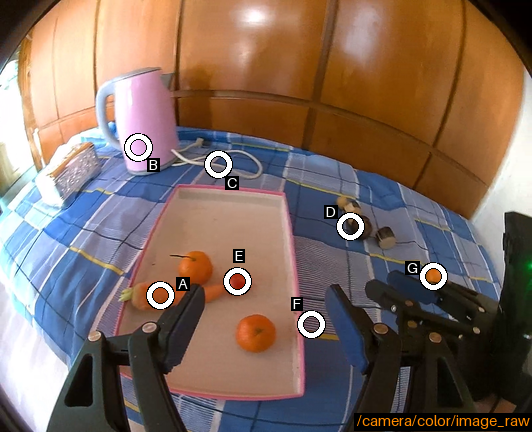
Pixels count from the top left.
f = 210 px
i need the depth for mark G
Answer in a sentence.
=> Along the camera's viewing axis, mark G is 0.266 m out.
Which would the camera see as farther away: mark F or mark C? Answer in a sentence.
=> As for mark F and mark C, the farther away is mark C.
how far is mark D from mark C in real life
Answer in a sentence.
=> The real-world distance between mark C and mark D is approximately 0.319 m.
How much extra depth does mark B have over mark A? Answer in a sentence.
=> The distance from the camera to mark B exceeds that to mark A by 0.175 m.
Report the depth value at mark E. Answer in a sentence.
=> From the viewpoint of this photo, mark E is 0.223 m away.
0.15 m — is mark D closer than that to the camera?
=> No
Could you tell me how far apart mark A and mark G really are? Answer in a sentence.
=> The distance separating mark A and mark G is roughly 0.417 m.
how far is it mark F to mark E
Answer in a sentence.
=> From mark F to mark E it is 0.101 m.
